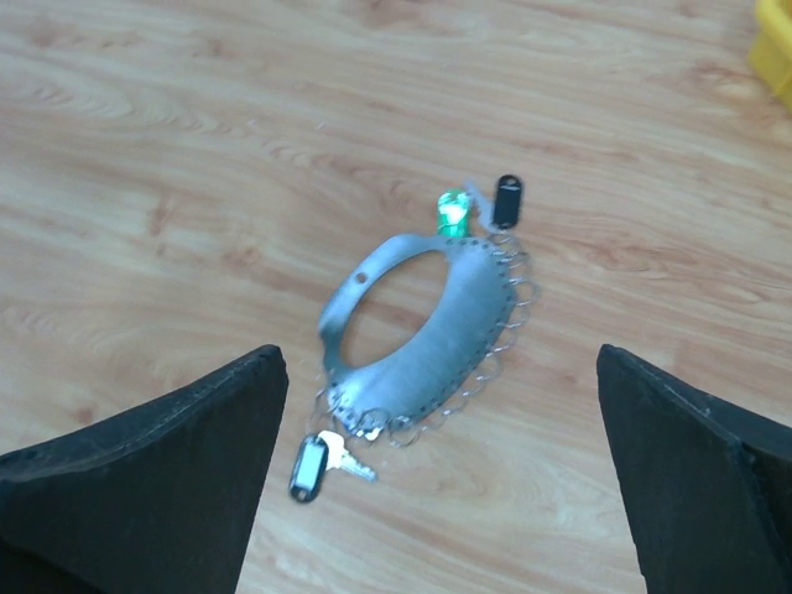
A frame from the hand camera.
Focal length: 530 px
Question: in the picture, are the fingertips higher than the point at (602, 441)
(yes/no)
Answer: Yes.

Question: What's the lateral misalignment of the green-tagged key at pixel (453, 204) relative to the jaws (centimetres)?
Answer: 1.4 to the right

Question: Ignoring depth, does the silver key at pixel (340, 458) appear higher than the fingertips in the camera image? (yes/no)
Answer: No.

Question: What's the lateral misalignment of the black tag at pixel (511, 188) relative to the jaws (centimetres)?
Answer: 6.1 to the right

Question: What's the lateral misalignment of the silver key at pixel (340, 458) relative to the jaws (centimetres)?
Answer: 6.8 to the left

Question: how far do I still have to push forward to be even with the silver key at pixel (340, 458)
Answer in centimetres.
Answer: 7.1

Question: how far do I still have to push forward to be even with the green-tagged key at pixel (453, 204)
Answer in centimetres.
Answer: 24.3

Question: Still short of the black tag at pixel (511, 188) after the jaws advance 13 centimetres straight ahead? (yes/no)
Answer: Yes.

